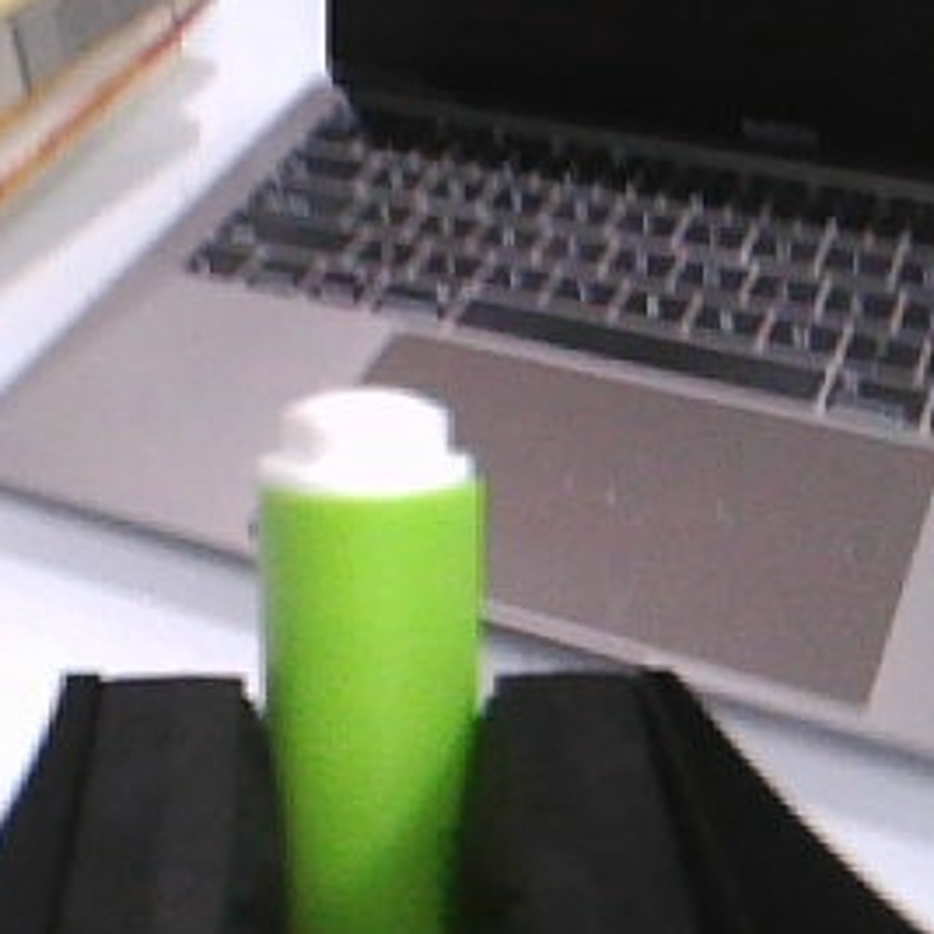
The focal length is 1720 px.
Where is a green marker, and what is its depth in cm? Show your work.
Location: (372, 561)
Edge pixels: (280, 806), (462, 804)
Size in pixels = √((462 − 280)² + (806 − 804)²) = 182 px
Actual size ≈ 1.1 cm
Depth = focal length × actual size ÷ size in pixels = 1720 × 1.1 ÷ 182 = 10.4 cm
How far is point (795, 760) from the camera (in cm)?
33.6
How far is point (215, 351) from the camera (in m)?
0.441
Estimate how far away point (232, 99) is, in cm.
56.5
